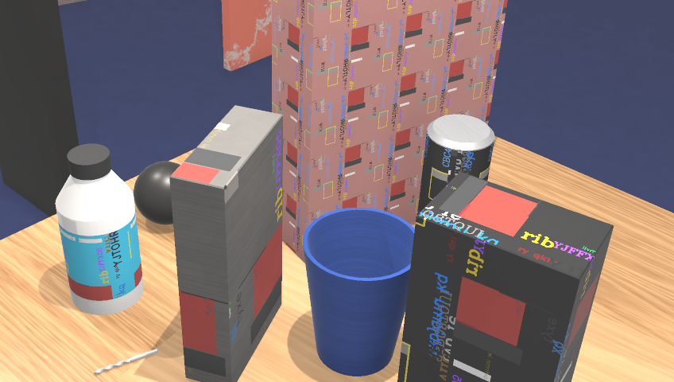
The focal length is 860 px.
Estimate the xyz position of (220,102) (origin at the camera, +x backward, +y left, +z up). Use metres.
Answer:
(-2.816, 0.381, 0.290)

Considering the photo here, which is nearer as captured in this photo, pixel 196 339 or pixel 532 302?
pixel 532 302

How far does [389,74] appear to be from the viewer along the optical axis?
681 millimetres

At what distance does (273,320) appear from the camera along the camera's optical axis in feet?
2.229

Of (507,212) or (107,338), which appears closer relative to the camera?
(507,212)

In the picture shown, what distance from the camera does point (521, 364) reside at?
1.701 feet

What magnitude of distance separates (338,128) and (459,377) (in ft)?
0.735

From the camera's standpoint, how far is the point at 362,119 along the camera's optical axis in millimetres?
688

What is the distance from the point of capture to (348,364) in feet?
2.049

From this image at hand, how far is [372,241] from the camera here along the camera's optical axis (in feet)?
2.111

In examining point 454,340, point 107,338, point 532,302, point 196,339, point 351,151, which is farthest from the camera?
point 351,151

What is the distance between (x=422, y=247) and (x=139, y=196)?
32.2 centimetres

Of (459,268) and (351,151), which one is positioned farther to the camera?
(351,151)

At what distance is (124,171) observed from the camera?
8.043 ft

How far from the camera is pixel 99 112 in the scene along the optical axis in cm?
272.7

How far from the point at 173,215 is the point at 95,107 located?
2.329 m

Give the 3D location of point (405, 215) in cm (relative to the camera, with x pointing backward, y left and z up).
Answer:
(-78.0, -6.2, -2.2)

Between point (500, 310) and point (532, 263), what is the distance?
0.044m

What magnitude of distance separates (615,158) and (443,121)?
2.085 metres

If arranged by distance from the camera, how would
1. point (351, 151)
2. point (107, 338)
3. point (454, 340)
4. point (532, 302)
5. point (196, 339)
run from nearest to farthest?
point (532, 302), point (454, 340), point (196, 339), point (107, 338), point (351, 151)

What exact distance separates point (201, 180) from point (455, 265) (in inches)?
6.37

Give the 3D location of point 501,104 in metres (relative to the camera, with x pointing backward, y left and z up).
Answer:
(-2.883, -0.550, 0.289)

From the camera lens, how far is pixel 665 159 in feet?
8.630
